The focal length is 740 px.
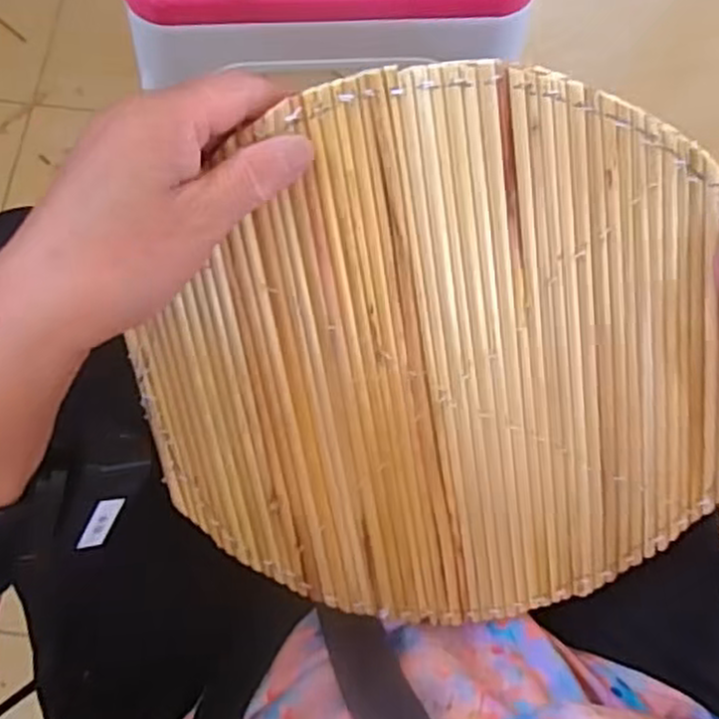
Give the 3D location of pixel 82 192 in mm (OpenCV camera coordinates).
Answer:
(-90, -54, 229)

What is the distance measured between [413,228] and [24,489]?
174 mm

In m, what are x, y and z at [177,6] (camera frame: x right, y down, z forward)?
(-0.110, -0.214, 0.420)

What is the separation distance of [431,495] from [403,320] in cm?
8.9

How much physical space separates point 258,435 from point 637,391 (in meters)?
0.17

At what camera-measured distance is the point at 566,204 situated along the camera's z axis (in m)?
0.28

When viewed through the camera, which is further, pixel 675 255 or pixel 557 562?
pixel 557 562

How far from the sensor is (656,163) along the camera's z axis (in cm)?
27.4

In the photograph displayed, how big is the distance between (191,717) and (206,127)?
30.2cm

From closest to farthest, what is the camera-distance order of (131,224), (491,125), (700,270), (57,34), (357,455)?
(131,224) → (491,125) → (700,270) → (357,455) → (57,34)

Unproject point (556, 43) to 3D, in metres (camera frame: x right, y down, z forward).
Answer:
(0.252, -0.410, 0.929)

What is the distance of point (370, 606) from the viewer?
382 mm

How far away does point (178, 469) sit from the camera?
1.142 ft

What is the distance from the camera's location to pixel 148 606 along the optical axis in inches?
15.90

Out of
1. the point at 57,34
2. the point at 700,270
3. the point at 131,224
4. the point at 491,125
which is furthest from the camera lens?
the point at 57,34

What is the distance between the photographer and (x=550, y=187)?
0.28 metres

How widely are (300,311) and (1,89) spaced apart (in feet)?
2.42

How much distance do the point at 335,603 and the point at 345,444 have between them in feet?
0.30

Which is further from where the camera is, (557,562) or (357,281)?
(557,562)

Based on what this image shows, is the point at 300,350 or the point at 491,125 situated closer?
the point at 491,125

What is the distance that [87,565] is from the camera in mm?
398

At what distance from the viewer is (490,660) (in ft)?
1.26

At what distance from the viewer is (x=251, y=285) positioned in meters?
0.30
